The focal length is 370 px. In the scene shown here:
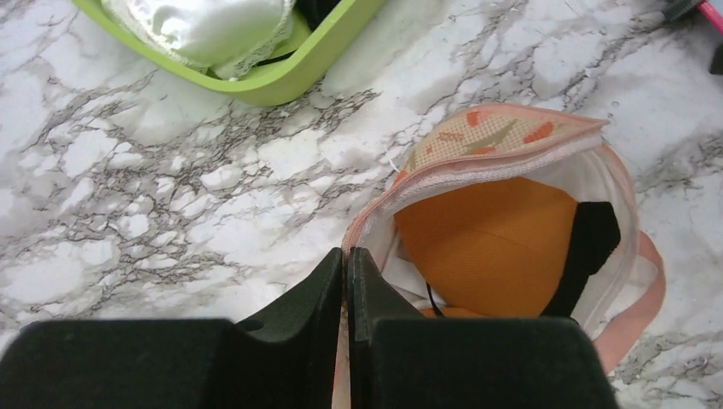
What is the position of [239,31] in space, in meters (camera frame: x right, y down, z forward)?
(-0.106, -0.149, 0.309)

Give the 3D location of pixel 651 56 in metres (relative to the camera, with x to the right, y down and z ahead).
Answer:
(0.255, -0.136, 0.326)

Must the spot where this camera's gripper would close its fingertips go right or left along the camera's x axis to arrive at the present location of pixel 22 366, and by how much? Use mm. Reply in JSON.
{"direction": "left", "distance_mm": 22}

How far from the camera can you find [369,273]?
111 millimetres

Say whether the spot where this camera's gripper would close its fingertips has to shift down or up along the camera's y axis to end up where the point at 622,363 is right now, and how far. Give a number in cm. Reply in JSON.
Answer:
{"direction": "down", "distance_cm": 10.0}

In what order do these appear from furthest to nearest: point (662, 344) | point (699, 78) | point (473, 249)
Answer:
1. point (699, 78)
2. point (662, 344)
3. point (473, 249)

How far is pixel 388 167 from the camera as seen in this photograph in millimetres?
329

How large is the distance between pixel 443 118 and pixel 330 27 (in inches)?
4.96

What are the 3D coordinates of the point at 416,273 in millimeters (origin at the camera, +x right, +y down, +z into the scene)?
(41, 51, 293)

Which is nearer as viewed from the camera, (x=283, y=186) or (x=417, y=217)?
(x=417, y=217)

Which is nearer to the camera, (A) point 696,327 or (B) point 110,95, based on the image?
(A) point 696,327

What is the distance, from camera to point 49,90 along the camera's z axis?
38.1 cm

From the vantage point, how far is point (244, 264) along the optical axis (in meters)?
0.324

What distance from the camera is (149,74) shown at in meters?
0.373

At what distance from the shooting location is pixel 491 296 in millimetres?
263

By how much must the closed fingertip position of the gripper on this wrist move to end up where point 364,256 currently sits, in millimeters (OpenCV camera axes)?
(7, -2, -21)

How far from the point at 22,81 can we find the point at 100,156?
0.133 meters

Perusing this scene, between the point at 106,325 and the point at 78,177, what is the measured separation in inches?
16.33

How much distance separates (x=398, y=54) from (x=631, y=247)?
25.7 cm

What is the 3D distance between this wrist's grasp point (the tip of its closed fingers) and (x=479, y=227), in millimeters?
143

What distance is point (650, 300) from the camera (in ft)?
0.938

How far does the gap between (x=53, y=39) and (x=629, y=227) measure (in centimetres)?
58.2

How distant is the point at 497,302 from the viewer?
0.263 metres

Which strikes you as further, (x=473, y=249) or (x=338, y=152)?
(x=338, y=152)

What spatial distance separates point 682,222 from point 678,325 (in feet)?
0.268

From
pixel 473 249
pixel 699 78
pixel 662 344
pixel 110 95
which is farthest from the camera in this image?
pixel 110 95

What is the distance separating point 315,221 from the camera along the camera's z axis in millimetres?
326
